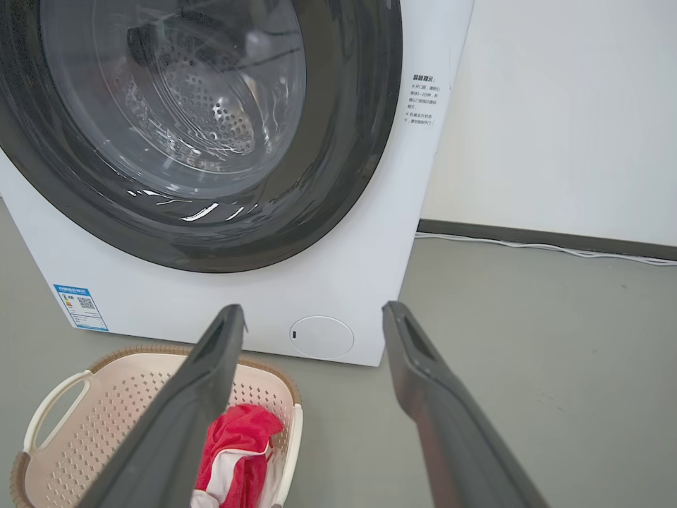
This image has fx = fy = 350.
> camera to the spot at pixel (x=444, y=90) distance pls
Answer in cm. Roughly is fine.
41 cm
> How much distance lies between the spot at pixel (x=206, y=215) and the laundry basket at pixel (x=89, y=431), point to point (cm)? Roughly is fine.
35 cm
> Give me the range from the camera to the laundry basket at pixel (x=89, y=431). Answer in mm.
438 mm
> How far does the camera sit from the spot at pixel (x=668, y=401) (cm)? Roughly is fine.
69 cm
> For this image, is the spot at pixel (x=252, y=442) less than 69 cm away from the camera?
Yes
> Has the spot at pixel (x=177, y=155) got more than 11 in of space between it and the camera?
Yes
